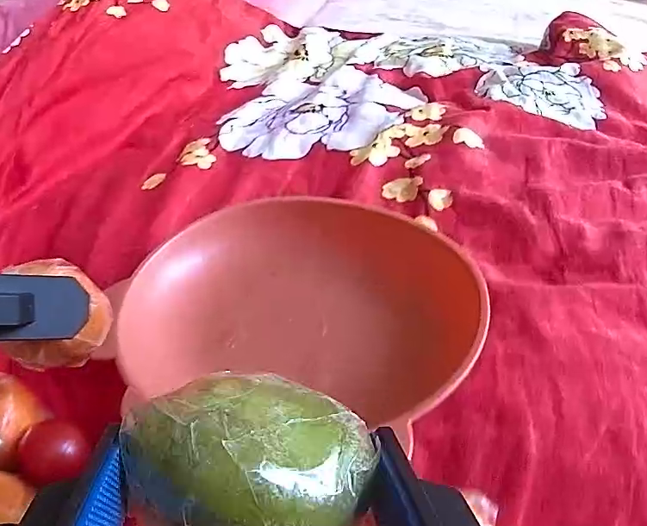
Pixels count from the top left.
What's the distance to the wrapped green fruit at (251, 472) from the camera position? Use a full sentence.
Relative to the camera, the wrapped green fruit at (251, 472) sits at a depth of 8.8 centimetres.
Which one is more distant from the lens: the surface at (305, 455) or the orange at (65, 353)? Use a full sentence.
In terms of distance to the camera, between the surface at (305, 455) and the orange at (65, 353) the larger belongs to the orange at (65, 353).
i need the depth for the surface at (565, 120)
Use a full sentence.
The camera sees the surface at (565, 120) at a depth of 34.4 centimetres.
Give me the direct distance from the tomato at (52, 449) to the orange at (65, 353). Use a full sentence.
A straight line from the tomato at (52, 449) to the orange at (65, 353) would be 5.1 centimetres long.
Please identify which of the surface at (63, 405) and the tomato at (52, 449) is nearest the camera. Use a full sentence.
Of the surface at (63, 405) and the tomato at (52, 449), the lower depth value goes to the tomato at (52, 449).
